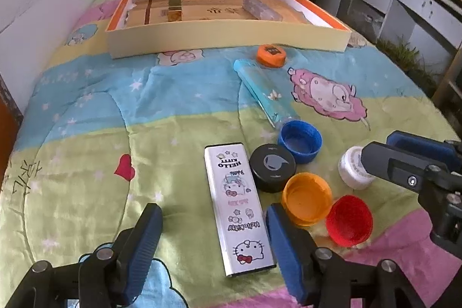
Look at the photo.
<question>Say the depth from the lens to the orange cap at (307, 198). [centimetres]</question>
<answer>approx. 13.0 centimetres</answer>
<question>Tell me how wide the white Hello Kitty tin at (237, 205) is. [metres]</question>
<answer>approx. 0.025 metres</answer>
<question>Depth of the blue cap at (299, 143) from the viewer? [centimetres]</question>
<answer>approx. 15.8 centimetres</answer>
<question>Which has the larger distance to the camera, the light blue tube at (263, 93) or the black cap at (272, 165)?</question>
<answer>the light blue tube</answer>
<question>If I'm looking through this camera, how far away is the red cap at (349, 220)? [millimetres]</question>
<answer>approx. 119 millimetres</answer>
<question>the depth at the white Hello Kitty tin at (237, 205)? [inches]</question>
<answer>approx. 4.8 inches</answer>
